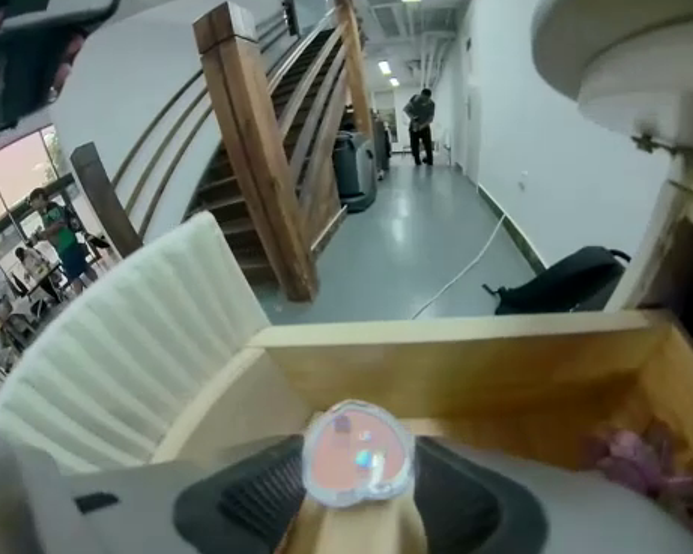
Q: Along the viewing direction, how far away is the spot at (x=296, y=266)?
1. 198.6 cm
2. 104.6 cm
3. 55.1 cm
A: 2
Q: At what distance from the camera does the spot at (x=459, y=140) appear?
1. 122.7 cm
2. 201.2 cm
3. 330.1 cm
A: 3
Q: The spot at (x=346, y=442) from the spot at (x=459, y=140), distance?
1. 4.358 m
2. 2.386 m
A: 1
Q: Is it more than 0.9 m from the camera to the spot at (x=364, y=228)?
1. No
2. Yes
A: 2
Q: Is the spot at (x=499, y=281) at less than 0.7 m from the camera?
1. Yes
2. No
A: 2
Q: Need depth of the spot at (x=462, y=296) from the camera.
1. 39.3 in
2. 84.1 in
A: 1
